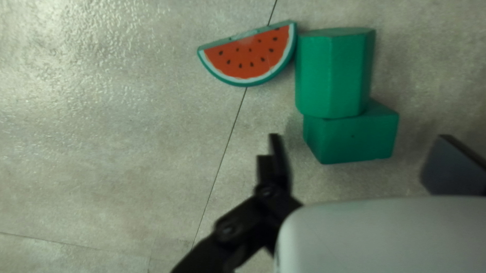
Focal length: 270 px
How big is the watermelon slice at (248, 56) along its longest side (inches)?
About 1.8 in.

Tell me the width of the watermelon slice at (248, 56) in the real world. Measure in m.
It's about 0.027 m across.

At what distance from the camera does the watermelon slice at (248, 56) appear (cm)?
It's 13.8 cm away.

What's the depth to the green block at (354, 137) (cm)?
It's 14.3 cm away.

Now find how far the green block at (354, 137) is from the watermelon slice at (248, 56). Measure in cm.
About 7.0 cm.

